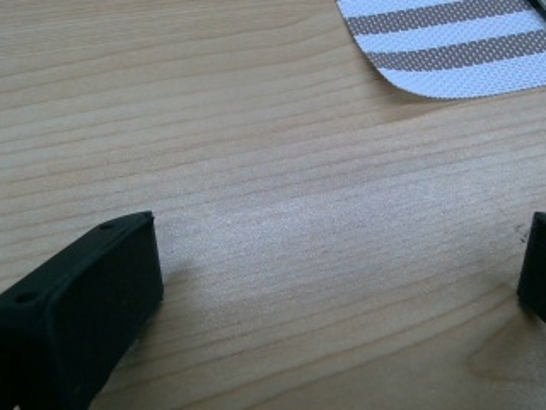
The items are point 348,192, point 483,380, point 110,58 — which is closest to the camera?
point 483,380

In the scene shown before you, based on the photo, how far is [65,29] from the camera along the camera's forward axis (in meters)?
0.15

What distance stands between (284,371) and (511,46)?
136 millimetres

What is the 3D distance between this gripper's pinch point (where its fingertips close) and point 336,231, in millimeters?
9

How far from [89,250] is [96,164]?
5.8 centimetres

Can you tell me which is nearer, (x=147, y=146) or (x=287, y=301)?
(x=287, y=301)

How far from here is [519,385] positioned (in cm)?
8.2

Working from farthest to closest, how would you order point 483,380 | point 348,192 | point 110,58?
1. point 110,58
2. point 348,192
3. point 483,380

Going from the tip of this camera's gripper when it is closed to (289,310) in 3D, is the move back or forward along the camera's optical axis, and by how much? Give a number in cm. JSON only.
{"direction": "back", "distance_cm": 1.8}

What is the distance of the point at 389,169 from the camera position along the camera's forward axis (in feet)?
0.36

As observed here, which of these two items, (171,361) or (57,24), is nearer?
(171,361)

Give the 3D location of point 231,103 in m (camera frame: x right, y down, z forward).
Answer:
(-0.014, -0.034, 0.126)

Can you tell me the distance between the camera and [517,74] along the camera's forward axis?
12.3cm

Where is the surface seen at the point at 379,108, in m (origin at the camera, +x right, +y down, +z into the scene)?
(0.036, -0.032, 0.121)

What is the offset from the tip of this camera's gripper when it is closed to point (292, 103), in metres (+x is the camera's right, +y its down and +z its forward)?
(-0.012, -0.042, 0.012)

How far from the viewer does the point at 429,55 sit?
129 millimetres

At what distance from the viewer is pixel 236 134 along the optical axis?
0.395 feet

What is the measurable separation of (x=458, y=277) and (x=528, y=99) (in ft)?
0.23

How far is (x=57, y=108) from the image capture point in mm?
130

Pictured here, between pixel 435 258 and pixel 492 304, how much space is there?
0.02m

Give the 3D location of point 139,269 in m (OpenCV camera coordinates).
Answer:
(-0.027, 0.013, 0.079)

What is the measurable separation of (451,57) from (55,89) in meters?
0.14

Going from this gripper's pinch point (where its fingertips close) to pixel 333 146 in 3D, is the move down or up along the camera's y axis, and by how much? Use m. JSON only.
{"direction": "up", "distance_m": 0.026}

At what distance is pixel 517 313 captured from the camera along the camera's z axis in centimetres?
9.0

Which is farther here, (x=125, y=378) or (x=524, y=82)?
(x=524, y=82)

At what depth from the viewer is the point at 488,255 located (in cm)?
9.7

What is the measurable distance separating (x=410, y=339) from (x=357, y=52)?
0.326 feet
